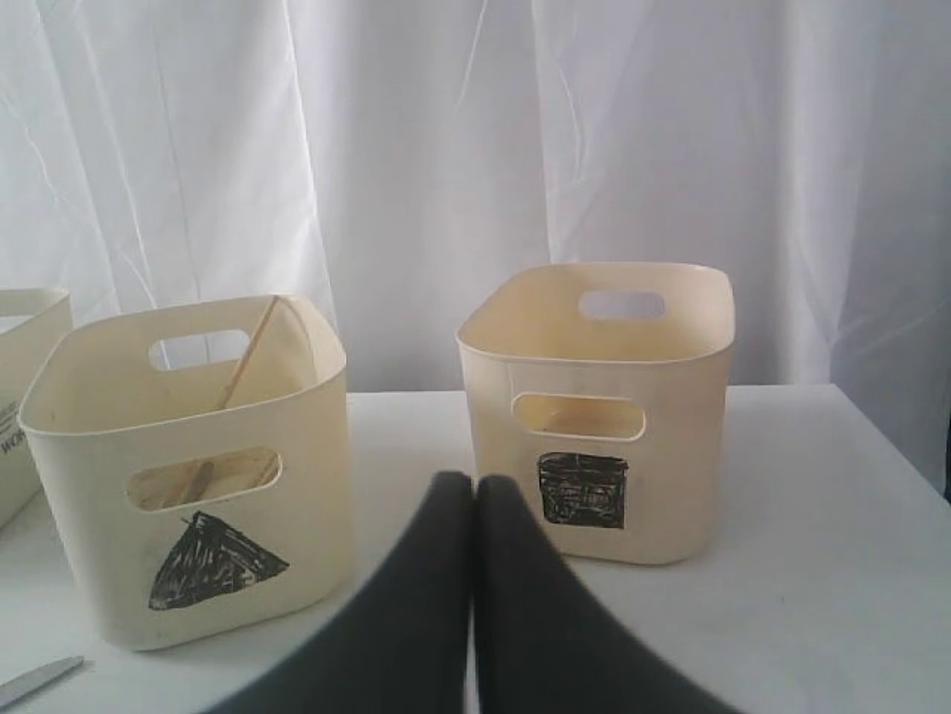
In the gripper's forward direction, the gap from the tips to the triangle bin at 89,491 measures 9.3 in.
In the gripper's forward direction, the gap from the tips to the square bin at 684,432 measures 11.1 in.
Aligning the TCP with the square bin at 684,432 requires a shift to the right.
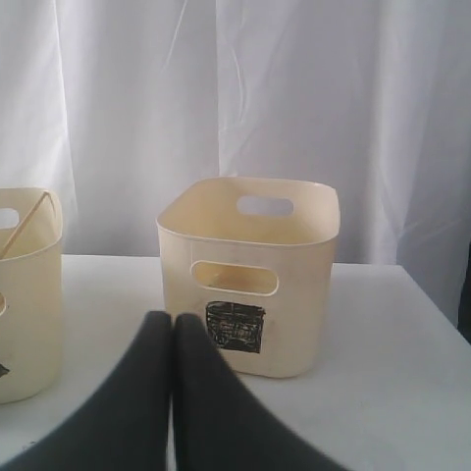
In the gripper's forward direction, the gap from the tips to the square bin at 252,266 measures 11.3 in.
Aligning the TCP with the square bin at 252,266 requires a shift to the right.
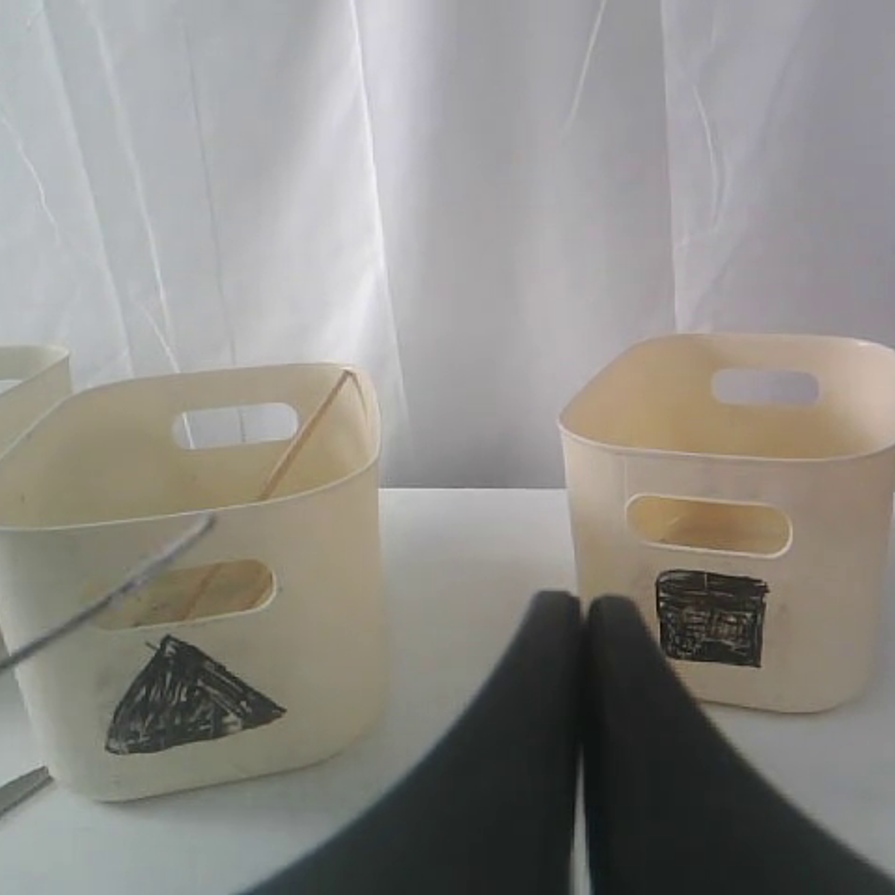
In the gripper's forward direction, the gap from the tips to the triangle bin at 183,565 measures 9.5 in.
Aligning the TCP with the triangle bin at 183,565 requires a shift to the left.
